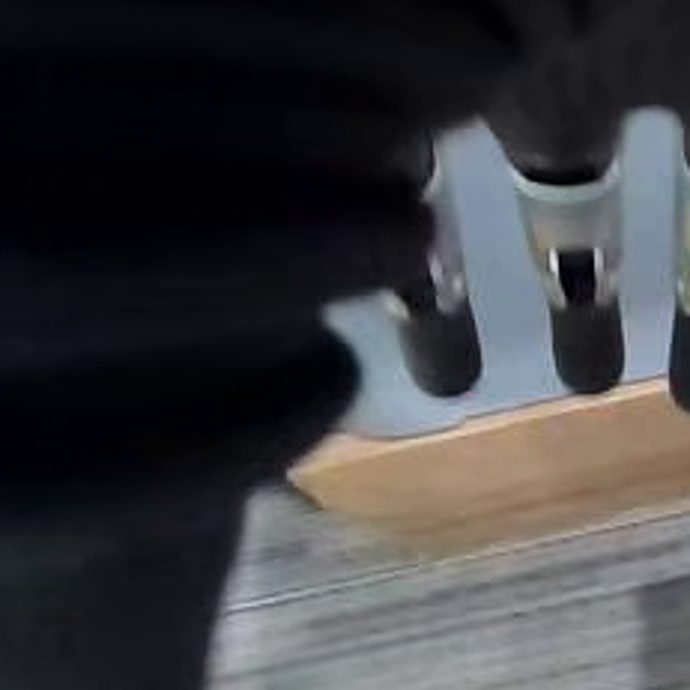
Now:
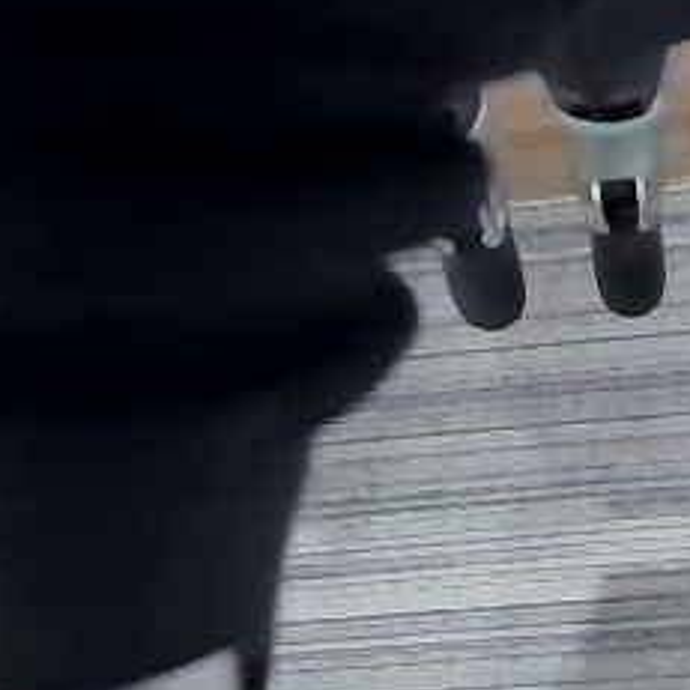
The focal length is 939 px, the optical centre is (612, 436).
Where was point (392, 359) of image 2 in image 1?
on the gripper
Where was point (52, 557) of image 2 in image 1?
on the gripper
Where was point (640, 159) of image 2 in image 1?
moved
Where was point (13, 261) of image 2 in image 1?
on the gripper
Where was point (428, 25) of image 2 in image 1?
on the gripper
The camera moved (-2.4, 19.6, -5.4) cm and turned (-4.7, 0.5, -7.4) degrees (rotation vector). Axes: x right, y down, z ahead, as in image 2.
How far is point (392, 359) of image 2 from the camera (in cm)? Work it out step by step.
Match in image 1: it moves with the camera, so can't triangulate
Depth ≈ 5.9 cm
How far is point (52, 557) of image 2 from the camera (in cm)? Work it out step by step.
Match in image 1: it moves with the camera, so can't triangulate
Depth ≈ 4.8 cm
